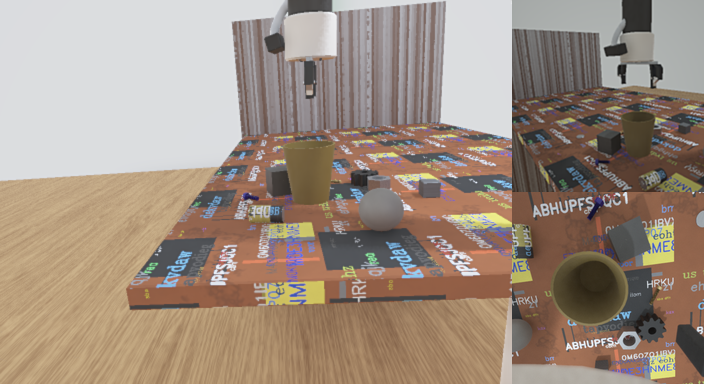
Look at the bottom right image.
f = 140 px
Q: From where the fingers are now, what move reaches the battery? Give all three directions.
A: left: 11.7 cm, up: 6.1 cm, forward: 15.1 cm
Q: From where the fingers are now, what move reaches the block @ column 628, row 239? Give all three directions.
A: right: 4.2 cm, up: 6.2 cm, forward: 12.8 cm
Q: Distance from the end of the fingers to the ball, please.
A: 20.4 cm
